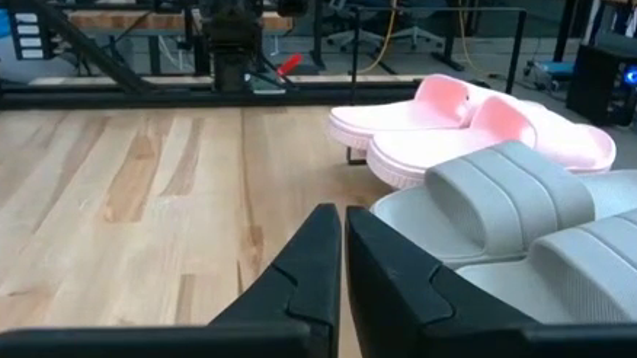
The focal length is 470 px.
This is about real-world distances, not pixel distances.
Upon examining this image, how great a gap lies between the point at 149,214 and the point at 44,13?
40.6 centimetres

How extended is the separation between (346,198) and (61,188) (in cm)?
29.4

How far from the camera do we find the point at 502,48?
4785 millimetres

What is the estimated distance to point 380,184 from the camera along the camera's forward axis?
52.3 centimetres

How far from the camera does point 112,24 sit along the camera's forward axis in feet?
5.361

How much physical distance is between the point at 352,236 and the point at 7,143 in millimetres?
631

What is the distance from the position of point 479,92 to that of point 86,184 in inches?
16.60

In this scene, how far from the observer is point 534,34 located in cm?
463.0

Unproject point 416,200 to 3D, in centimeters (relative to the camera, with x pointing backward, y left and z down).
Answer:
(-33.5, -6.8, 1.4)

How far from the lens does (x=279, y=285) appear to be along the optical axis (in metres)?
0.070

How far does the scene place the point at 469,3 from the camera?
4.513m

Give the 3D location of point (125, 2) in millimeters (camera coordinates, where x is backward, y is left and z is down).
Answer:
(-1937, 817, -748)

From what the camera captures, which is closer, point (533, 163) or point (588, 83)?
point (533, 163)

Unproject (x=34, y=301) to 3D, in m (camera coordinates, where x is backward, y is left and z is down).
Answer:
(-0.336, 0.202, 0.087)

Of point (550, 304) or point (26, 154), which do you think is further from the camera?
point (26, 154)

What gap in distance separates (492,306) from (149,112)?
2.309 feet

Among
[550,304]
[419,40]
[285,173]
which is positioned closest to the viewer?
[550,304]

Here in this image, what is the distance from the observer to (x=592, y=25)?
3.569 m

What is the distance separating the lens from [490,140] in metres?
0.456

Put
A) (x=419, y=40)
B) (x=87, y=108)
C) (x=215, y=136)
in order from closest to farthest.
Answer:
(x=215, y=136)
(x=87, y=108)
(x=419, y=40)

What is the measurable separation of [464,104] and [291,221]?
22.1 cm

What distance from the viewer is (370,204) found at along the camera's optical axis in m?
0.482

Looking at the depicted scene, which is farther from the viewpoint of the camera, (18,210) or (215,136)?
(215,136)
